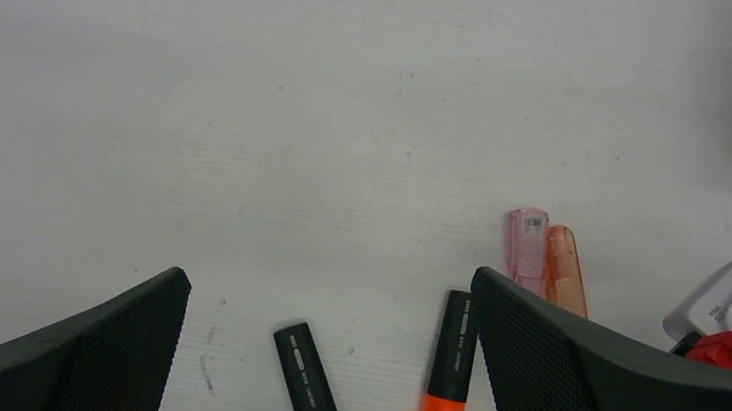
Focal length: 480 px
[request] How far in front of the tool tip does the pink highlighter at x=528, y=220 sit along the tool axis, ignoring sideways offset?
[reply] 140 mm
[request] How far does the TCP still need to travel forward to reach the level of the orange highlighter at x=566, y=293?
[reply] 101 mm
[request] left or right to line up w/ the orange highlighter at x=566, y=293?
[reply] Right
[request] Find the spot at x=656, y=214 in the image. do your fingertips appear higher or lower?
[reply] Lower
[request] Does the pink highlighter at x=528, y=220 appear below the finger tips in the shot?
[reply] No
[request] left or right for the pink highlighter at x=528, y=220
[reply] Right
